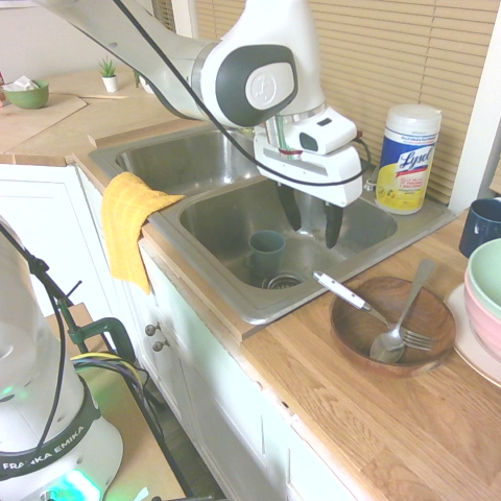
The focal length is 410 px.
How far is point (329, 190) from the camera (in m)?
0.56
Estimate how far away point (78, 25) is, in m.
0.41
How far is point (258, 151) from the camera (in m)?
0.65
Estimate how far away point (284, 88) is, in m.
0.46
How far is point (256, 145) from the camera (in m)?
0.64
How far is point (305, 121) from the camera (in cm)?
52.4
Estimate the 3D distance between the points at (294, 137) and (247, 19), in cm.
14.3
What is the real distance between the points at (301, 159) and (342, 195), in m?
0.09
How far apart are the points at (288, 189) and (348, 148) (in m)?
0.15
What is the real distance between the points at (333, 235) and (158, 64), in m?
0.33
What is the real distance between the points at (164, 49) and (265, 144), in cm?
19.4
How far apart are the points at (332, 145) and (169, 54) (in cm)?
22.1
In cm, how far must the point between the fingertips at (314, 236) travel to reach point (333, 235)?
5.7
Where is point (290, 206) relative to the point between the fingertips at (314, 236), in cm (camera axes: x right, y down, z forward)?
-4.0, -5.0, -0.4
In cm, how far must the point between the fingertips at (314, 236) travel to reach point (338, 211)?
8.8
